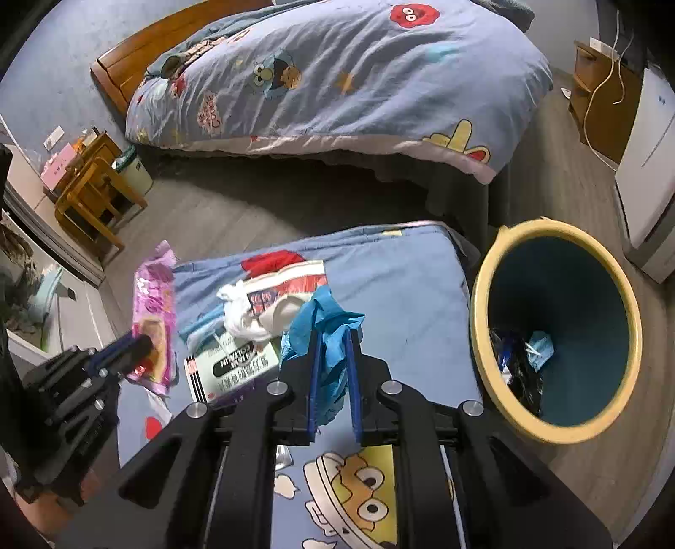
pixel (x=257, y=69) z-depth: 17.0 inches
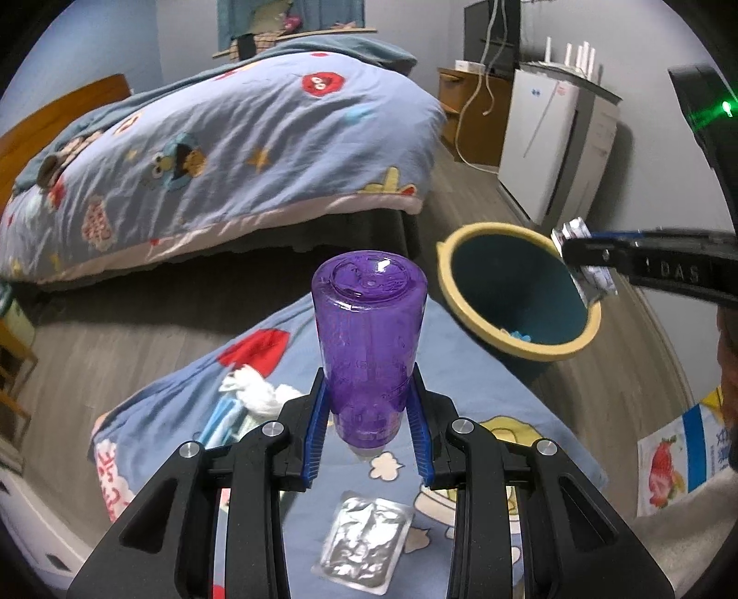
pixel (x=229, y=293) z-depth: 27.4 inches
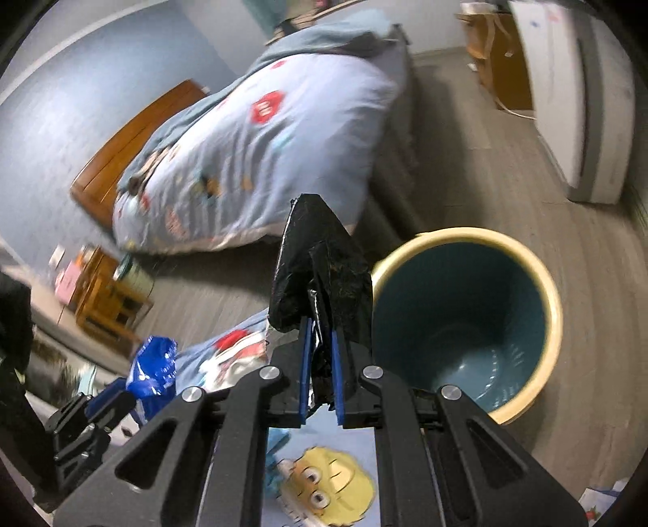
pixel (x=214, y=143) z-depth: 19.7 inches
